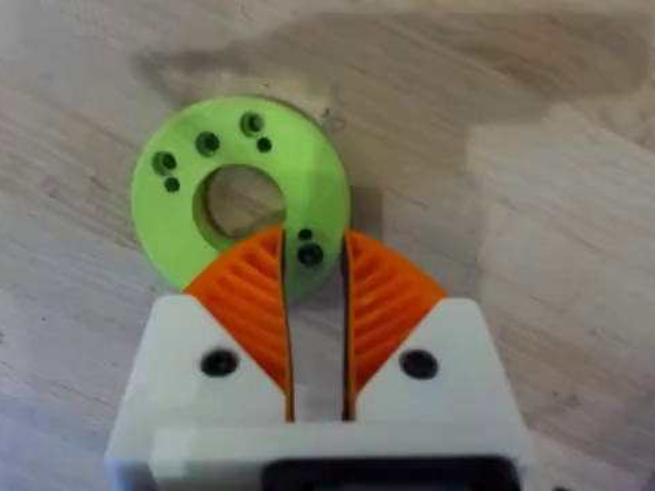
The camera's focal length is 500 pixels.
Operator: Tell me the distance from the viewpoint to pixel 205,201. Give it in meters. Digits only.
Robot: 0.214
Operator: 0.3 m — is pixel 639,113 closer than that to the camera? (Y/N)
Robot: Y
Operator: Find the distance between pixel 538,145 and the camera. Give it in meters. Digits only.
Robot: 0.217
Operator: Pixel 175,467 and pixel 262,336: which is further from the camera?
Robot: pixel 262,336
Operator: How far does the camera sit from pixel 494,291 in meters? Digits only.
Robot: 0.235
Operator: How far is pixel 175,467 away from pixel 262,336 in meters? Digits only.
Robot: 0.060
